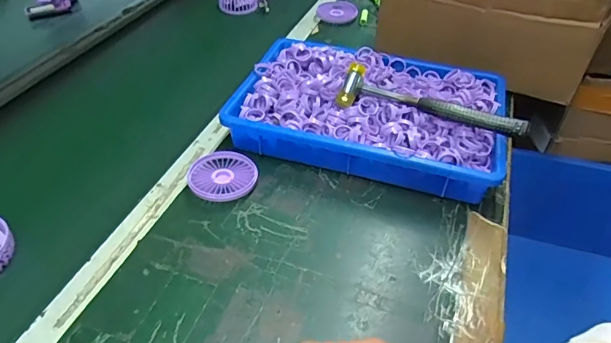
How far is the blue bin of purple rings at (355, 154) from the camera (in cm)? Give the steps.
Opposite edges: (220, 109), (506, 165)
True size ~ 42.3 cm
Size in pixels = sqrt((506 - 220)**2 + (165 - 109)**2) = 291 px
Focal length ~ 440 px
Distance from the camera = focal length * true size / size in pixels = 440 * 42.3 / 291 = 64.0 cm
